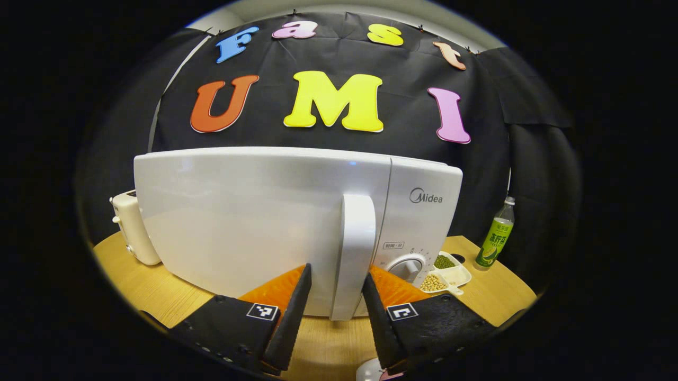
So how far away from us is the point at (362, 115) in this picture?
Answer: 50.8 cm
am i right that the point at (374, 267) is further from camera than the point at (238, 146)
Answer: No
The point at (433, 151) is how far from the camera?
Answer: 51.2 cm
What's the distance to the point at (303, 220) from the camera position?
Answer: 12.0 cm
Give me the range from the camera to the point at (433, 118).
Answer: 49.5 cm
